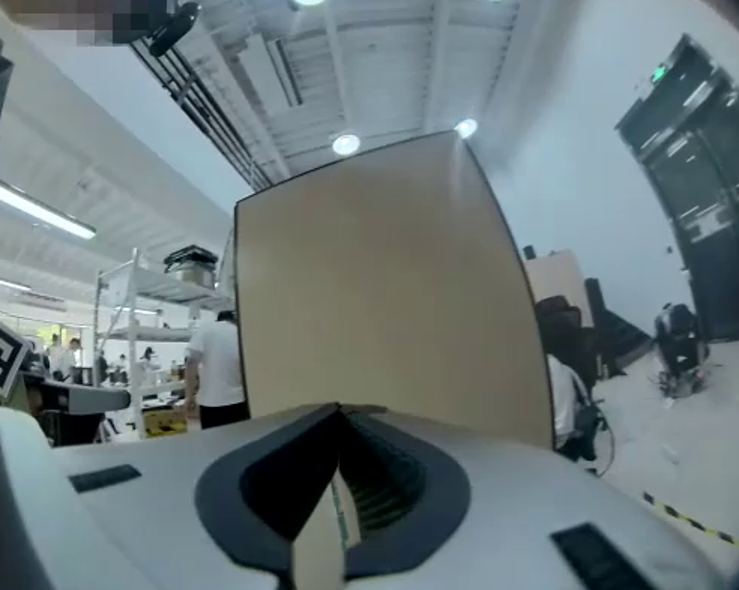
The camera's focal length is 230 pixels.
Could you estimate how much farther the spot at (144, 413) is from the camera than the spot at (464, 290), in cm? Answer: 37
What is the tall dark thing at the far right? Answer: It looks like a dark door with a green lit sign above it.
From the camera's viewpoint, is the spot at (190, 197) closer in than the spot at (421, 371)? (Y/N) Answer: N
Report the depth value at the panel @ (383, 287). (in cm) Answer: 62
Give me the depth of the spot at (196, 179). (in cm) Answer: 137
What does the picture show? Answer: It shows a wide-angle view of a bright workshop-like room with a big tan board, shelves and a few people.
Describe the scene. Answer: A large tan board with a dark edge stands in the middle of a bright indoor workspace, with a dark gripper-like part on a pale surface in front of it. On the left are white shelves and people in white tops, and on the right are a pale wall, a dark door and some dark equipment on the floor. Lights shine from the white ceiling above.
